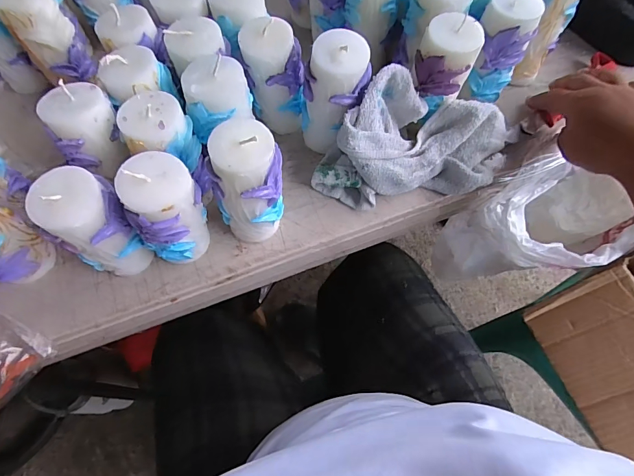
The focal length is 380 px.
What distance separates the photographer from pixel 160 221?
0.260 meters

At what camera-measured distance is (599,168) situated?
1.057 ft

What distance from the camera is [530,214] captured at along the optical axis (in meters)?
0.702

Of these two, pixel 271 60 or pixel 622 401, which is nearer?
pixel 271 60

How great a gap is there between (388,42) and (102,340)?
0.411m

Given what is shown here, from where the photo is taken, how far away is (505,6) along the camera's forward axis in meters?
0.326

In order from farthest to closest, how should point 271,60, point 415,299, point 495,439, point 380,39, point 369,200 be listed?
point 415,299 → point 380,39 → point 369,200 → point 271,60 → point 495,439

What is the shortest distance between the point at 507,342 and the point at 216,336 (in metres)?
0.508

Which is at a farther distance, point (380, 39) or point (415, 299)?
point (415, 299)

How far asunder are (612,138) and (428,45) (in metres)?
0.167

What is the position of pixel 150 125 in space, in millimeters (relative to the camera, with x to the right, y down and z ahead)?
(-119, -80, 272)

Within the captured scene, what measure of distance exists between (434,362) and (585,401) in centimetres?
19.0

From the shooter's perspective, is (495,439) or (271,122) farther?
(271,122)

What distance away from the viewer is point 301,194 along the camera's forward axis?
14.82 inches

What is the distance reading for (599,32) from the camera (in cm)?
45.0

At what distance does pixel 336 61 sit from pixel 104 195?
0.643 feet

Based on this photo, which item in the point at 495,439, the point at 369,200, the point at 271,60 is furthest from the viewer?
the point at 369,200

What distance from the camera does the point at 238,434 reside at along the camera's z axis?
41.0cm

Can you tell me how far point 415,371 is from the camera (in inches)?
16.64

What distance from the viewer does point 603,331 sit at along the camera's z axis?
45.0 cm

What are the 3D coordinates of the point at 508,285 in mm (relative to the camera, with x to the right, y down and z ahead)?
(560, 137, 1117)

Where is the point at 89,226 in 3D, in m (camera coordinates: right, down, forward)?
(-0.154, -0.008, 0.258)

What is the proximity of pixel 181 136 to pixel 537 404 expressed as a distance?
1077mm
